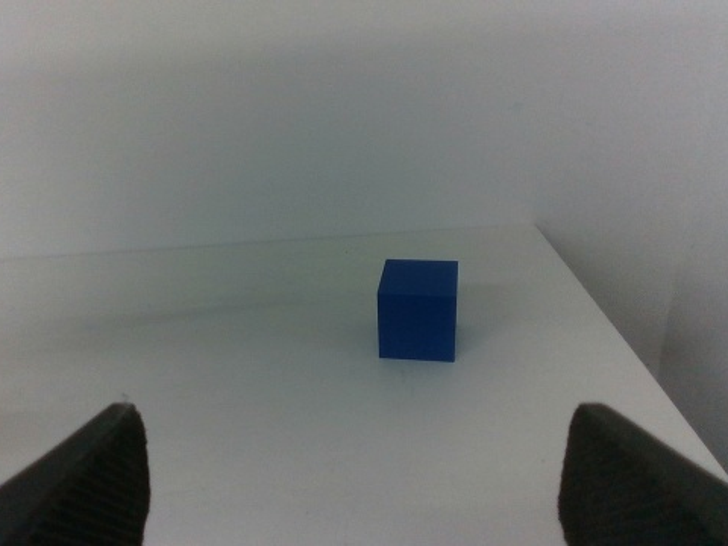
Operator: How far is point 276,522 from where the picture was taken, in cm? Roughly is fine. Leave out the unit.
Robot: 34
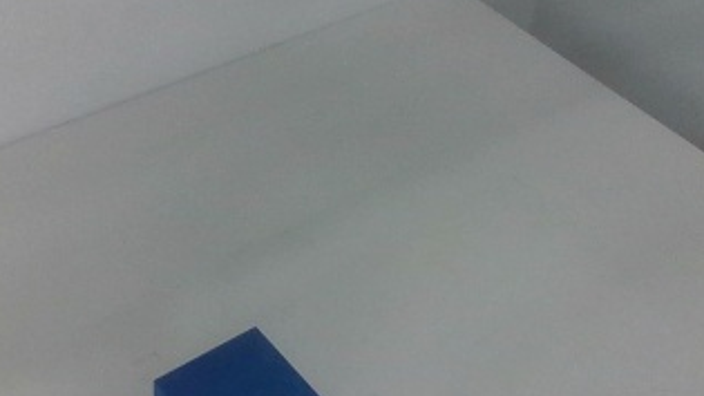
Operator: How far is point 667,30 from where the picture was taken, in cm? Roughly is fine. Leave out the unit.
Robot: 96
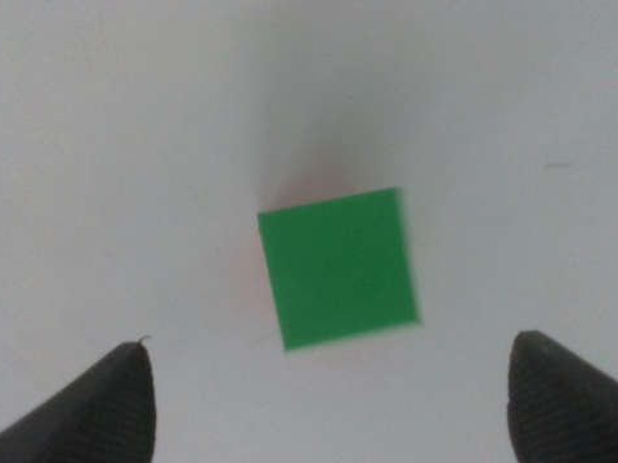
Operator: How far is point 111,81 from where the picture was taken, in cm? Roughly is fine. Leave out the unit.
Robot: 29
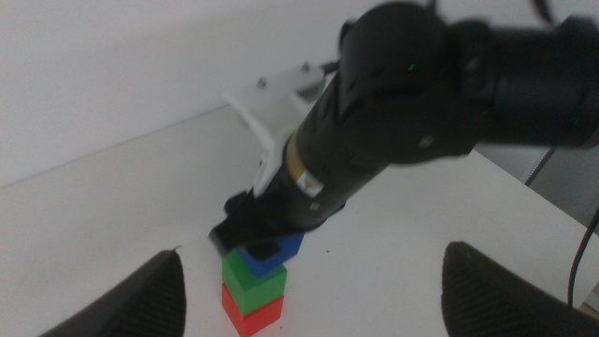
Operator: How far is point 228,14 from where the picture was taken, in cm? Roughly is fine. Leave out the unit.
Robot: 66
